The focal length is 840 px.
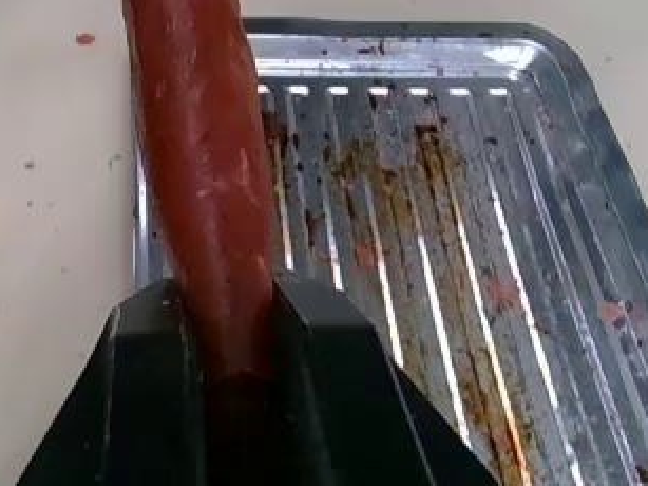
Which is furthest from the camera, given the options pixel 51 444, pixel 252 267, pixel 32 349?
pixel 32 349

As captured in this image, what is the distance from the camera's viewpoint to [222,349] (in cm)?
8.6

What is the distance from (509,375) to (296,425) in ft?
0.527

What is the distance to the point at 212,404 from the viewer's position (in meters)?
0.084

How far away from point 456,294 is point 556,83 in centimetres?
8.4

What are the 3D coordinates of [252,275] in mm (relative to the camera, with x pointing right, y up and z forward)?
(-8, -4, 90)

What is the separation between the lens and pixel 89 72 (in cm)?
25.6

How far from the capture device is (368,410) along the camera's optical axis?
7.0 cm

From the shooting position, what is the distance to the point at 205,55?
9.7 centimetres

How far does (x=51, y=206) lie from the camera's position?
230mm

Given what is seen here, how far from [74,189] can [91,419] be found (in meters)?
0.174

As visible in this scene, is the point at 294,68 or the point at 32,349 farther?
the point at 294,68

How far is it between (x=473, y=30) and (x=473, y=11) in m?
0.028

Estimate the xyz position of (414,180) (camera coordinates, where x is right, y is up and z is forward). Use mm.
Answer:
(25, 18, 251)

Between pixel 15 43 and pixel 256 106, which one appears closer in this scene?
pixel 256 106

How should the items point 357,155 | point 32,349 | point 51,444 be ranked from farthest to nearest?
point 357,155
point 32,349
point 51,444

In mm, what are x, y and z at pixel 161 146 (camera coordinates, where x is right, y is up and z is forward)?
(-19, 11, 95)

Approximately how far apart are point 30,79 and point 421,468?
0.717ft

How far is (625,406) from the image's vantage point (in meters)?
0.224

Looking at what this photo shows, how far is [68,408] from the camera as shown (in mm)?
74

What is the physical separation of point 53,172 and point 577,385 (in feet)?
0.502

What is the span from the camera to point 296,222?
23.5 centimetres

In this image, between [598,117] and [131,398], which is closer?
[131,398]
